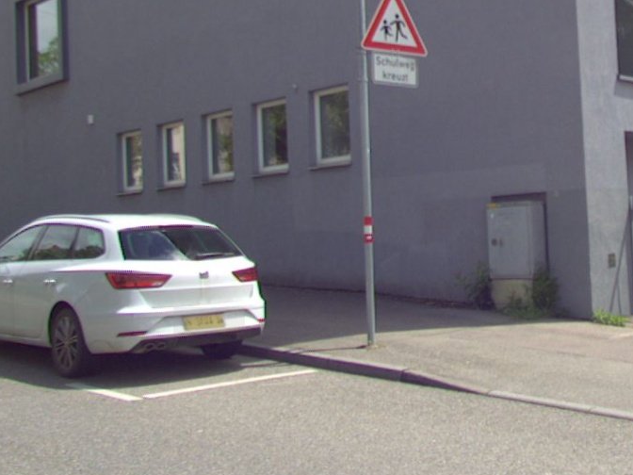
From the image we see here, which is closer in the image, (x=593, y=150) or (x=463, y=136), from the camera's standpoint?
(x=593, y=150)

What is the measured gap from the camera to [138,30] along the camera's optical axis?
63.9 ft

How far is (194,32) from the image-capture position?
59.0 feet

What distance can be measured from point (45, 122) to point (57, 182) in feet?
4.96

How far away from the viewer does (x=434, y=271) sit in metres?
13.3

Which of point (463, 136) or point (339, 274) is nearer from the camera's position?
point (463, 136)

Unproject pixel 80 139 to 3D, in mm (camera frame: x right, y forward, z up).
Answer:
(-5006, 21543, 2085)

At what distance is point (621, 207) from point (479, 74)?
2599mm

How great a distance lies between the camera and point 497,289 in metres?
12.1

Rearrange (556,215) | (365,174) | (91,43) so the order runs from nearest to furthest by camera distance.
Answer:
(556,215) < (365,174) < (91,43)

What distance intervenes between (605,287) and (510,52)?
10.6ft

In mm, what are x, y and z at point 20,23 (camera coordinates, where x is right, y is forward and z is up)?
(-6972, 23925, 5043)

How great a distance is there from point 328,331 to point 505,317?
222 centimetres

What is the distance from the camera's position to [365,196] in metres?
14.4

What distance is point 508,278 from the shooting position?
1199cm

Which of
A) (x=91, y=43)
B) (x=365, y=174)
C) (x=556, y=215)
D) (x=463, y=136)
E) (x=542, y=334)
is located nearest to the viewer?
(x=542, y=334)

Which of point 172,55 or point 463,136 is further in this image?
point 172,55

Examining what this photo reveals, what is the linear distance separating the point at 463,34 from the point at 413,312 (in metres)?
3.79

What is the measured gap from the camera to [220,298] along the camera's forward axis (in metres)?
8.98

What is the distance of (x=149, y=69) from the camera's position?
19.2 meters

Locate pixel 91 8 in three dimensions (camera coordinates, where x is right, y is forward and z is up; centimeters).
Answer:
(-472, 2107, 479)

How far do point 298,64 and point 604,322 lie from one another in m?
7.11

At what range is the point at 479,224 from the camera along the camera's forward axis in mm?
12589
